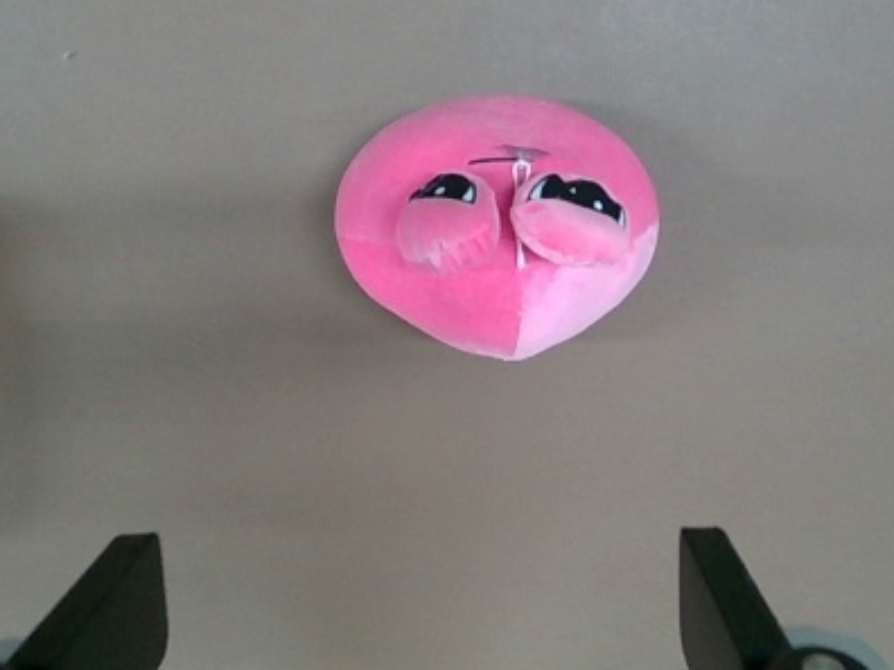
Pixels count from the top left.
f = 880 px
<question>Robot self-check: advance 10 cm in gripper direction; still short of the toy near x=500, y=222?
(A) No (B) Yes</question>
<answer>B</answer>
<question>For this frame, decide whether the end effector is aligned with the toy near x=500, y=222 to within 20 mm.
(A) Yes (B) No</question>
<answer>B</answer>
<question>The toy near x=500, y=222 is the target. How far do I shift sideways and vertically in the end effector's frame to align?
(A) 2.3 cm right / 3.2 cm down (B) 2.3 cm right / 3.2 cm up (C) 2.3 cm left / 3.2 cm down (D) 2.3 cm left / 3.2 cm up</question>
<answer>B</answer>
